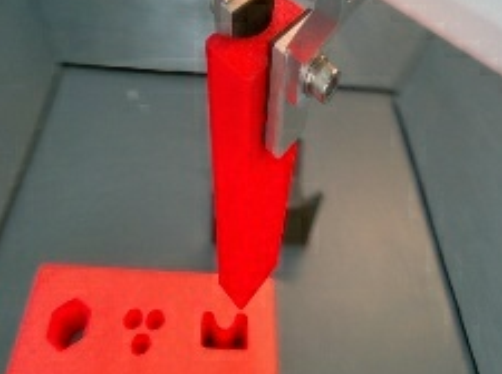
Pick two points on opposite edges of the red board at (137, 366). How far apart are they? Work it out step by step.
Actual size ≈ 22.6 cm
Opposite edges: (10, 366), (275, 366)
Size in pixels = 275 - 10 = 265 px
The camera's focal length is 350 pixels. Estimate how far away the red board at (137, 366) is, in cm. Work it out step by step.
Depth = focal length · actual size / size in pixels = 350 · 22.6 / 265 = 29.8 cm
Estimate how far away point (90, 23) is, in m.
0.533
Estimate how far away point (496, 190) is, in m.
0.400
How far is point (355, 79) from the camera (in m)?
0.574
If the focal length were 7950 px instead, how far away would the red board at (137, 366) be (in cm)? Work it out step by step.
Depth = focal length · actual size / size in pixels = 7950 · 22.6 / 265 = 678.0 cm
